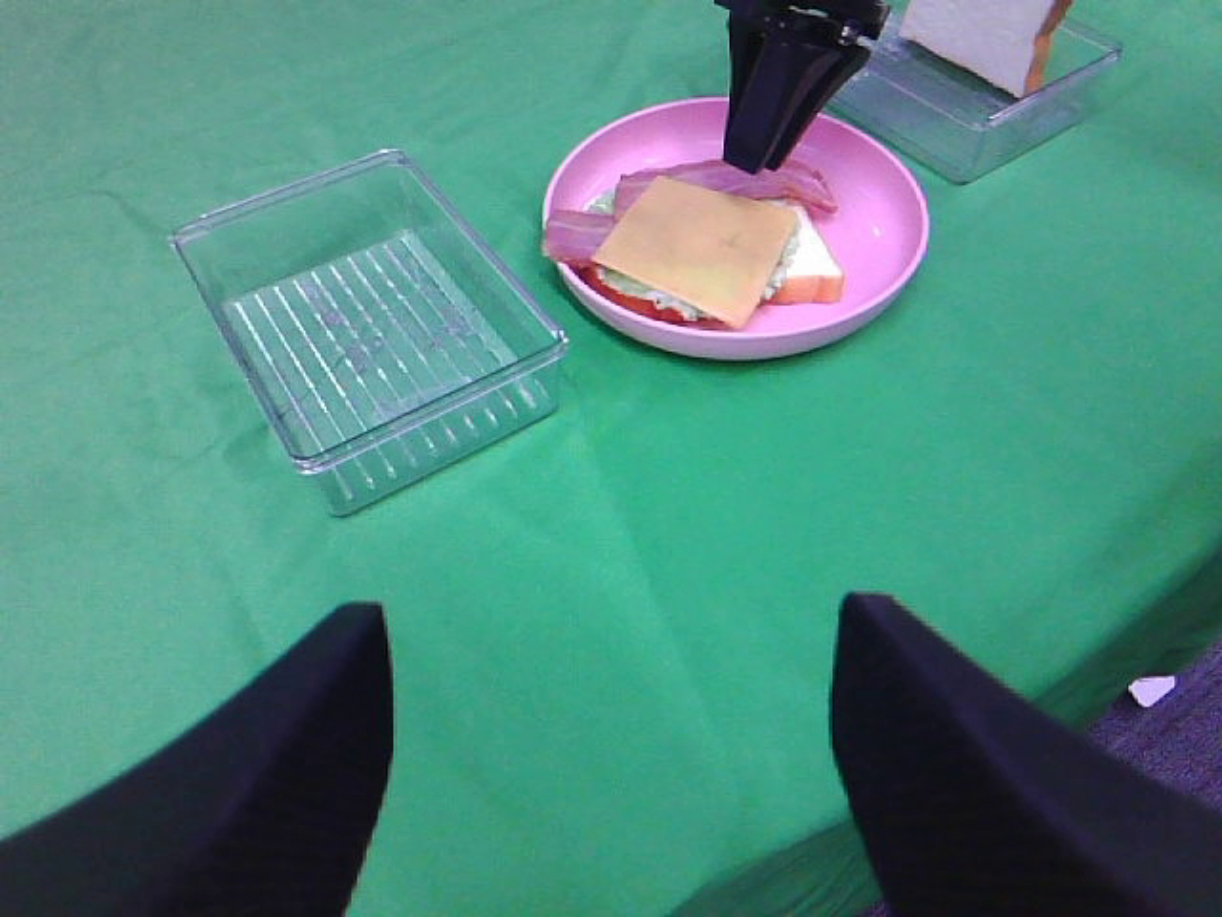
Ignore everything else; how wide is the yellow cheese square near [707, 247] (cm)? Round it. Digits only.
8

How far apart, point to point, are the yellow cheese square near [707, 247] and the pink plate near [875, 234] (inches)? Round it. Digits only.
4

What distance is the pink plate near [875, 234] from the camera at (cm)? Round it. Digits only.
54

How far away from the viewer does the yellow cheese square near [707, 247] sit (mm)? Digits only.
497

